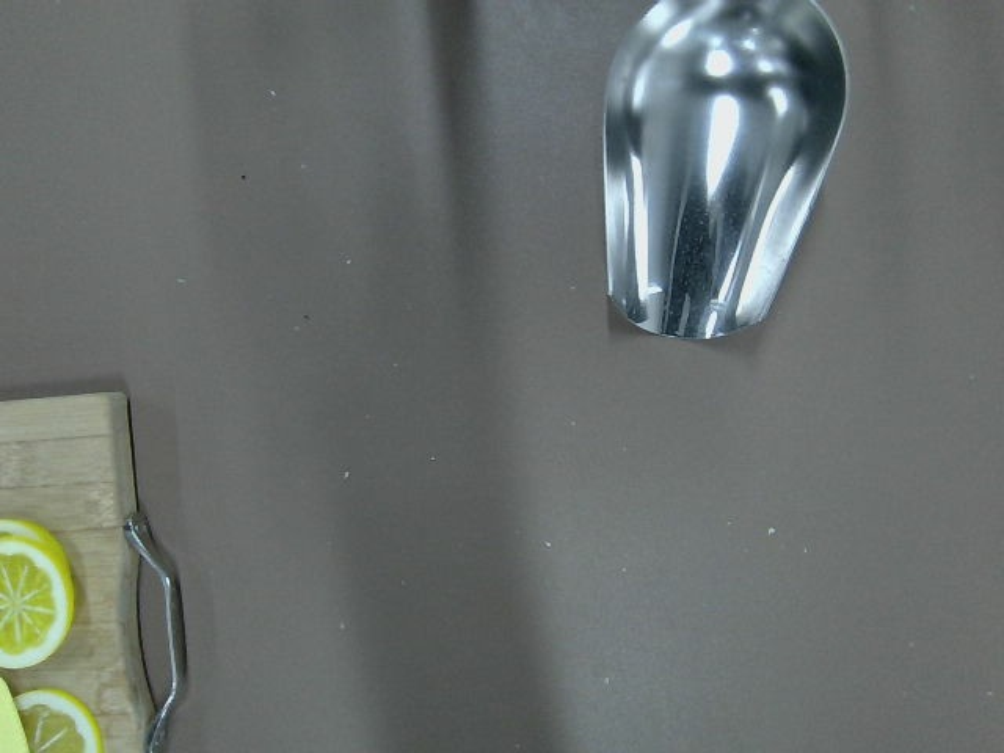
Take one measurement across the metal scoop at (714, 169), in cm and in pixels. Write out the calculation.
Real size ≈ 8.9 cm
Edges: (606, 169), (824, 169)
Apparent size = 824 − 606 = 218 px
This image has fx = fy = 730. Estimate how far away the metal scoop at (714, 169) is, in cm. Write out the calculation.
Depth = focal length × real size ÷ apparent size = 730 × 8.9 ÷ 218 = 29.8 cm
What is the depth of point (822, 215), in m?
0.33
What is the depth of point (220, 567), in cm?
35.6
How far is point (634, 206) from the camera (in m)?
0.31
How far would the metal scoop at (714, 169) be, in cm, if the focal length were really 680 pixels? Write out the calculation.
Depth = focal length × real size ÷ apparent size = 680 × 8.9 ÷ 218 = 27.8 cm
